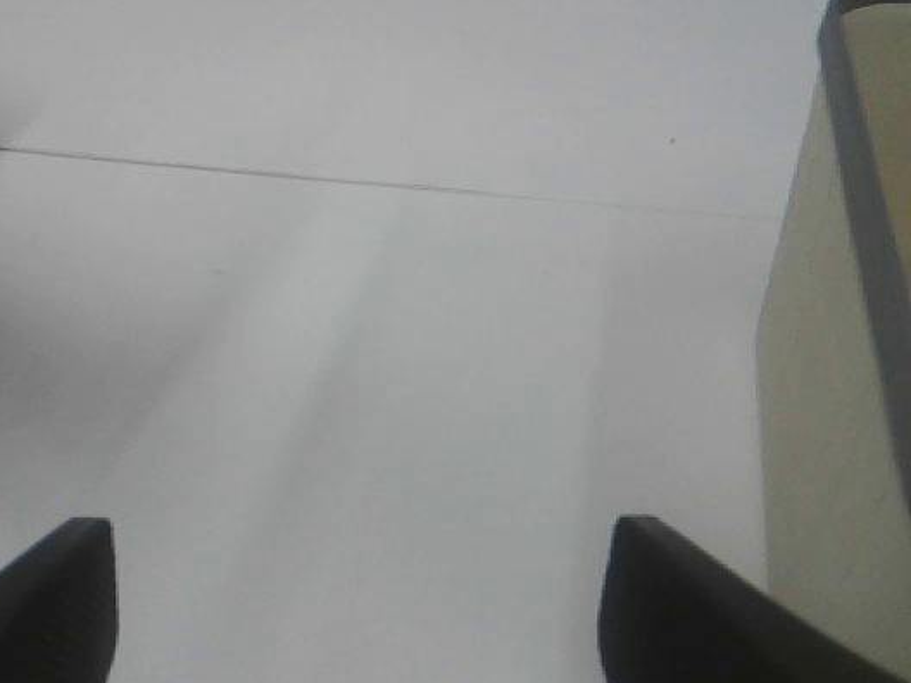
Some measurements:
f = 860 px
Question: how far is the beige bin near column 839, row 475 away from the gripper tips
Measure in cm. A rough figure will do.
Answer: approx 27 cm

